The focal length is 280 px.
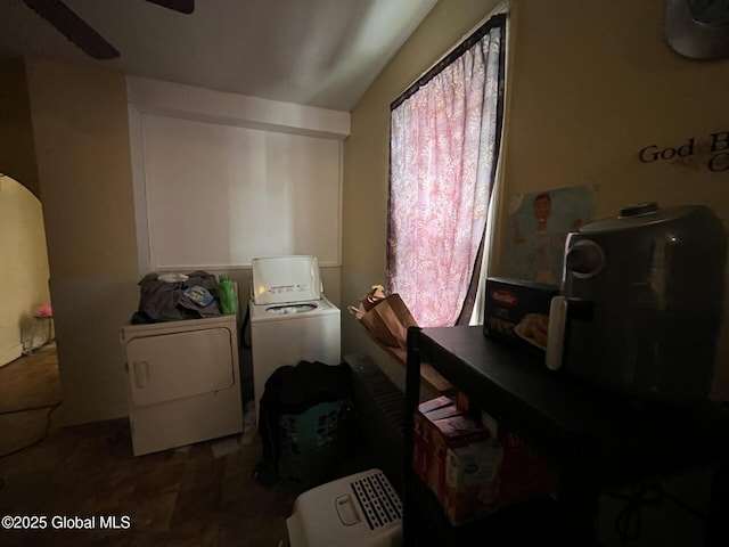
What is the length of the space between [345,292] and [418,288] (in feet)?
4.67

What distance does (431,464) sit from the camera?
0.75 metres

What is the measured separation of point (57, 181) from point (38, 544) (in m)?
2.08

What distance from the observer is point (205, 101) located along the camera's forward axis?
2229mm

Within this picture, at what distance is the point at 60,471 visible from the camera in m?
1.73

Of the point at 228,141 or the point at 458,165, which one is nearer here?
the point at 458,165

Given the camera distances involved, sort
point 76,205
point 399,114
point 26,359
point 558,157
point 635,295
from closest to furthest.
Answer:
point 635,295
point 558,157
point 399,114
point 76,205
point 26,359

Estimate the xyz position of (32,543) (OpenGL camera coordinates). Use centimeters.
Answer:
(-153, -125, -132)

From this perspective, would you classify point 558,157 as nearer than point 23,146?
Yes

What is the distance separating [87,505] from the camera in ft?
4.92

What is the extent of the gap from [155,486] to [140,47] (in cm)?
261

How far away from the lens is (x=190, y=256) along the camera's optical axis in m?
2.50

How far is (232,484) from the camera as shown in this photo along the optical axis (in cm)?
165

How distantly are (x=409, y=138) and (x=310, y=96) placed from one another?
1235 mm

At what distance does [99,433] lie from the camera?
6.79ft

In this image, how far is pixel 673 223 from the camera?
0.41m

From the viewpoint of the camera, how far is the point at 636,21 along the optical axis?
676 millimetres

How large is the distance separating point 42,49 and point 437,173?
8.40 ft

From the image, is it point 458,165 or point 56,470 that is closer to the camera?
point 458,165

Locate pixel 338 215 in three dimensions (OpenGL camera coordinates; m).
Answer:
(-0.26, 0.59, -2.93)

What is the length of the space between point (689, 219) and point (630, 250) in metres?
0.08

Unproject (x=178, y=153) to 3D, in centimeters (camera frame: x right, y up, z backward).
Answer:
(-155, 100, -237)

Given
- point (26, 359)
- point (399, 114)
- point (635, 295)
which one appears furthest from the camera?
point (26, 359)
